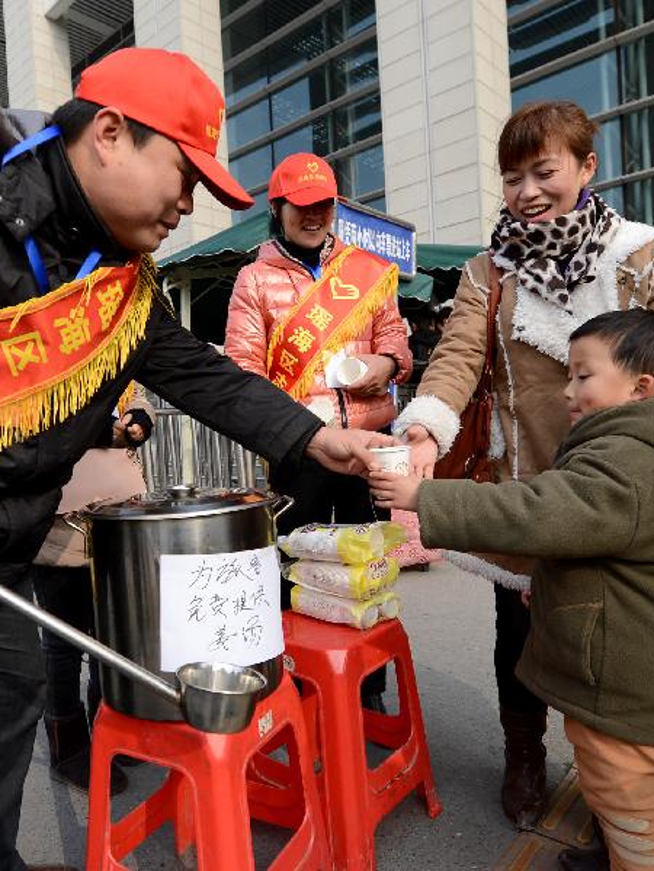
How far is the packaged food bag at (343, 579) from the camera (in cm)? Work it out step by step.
Opposite edges: (288, 579), (398, 575)
Real span ≈ 32.0 cm
Span in pixels = √((398 - 288)² + (579 - 575)²) = 110 px
Focal length ≈ 690 px
Depth = focal length × real span / span in pixels = 690 × 32.0 / 110 = 200.7 cm
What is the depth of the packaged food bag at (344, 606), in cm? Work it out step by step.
Opposite edges: (291, 604), (400, 612)
Real span ≈ 32.1 cm
Span in pixels = √((400 - 291)² + (612 - 604)²) = 109 px
Depth = focal length × real span / span in pixels = 690 × 32.1 / 109 = 203.2 cm
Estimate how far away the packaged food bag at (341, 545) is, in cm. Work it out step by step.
Opposite edges: (278, 547), (405, 541)
Real span ≈ 37.3 cm
Span in pixels = √((405 - 278)² + (547 - 541)²) = 127 px
Depth = focal length × real span / span in pixels = 690 × 37.3 / 127 = 202.7 cm
